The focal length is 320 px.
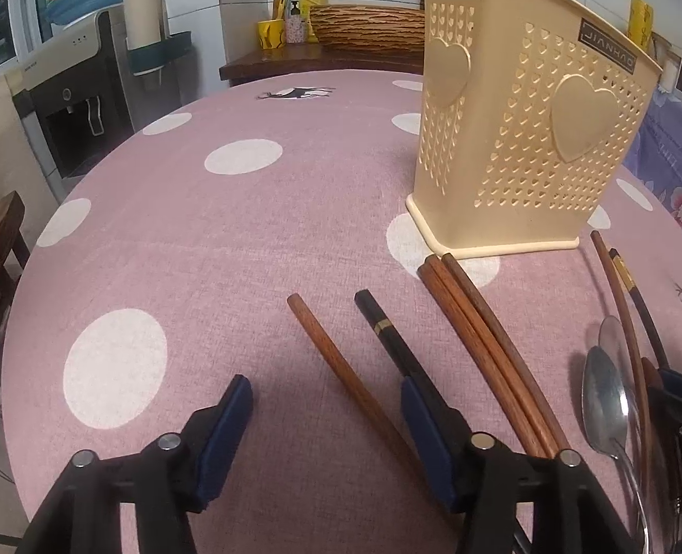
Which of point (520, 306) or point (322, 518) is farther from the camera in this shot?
point (520, 306)

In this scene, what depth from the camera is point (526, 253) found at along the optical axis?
0.598ft

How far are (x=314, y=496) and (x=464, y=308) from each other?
107 millimetres

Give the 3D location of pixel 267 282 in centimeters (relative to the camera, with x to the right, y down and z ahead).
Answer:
(-3.8, 0.3, 16.0)

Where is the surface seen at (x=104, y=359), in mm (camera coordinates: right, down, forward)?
(-121, 40, 125)

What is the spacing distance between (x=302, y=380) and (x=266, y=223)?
0.349 ft

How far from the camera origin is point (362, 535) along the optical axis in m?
0.08

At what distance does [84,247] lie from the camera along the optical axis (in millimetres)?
182

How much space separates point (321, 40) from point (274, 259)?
0.81 meters

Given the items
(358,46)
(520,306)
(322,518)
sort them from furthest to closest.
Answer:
1. (358,46)
2. (520,306)
3. (322,518)

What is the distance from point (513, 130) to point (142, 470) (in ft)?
0.59

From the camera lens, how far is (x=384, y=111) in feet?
1.11

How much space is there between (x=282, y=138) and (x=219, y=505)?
0.29 meters

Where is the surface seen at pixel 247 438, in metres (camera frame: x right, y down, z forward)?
(-0.036, 0.062, 0.108)

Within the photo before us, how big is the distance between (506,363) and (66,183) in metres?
1.03

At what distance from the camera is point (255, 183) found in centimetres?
22.4

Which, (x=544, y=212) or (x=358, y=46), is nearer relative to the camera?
(x=544, y=212)

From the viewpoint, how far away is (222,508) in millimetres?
88

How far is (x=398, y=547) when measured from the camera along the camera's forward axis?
81 mm

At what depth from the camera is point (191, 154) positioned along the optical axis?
26.6 cm

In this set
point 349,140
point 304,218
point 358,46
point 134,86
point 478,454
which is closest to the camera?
point 478,454

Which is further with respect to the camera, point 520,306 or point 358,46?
point 358,46

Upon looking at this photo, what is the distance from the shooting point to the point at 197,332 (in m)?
0.14
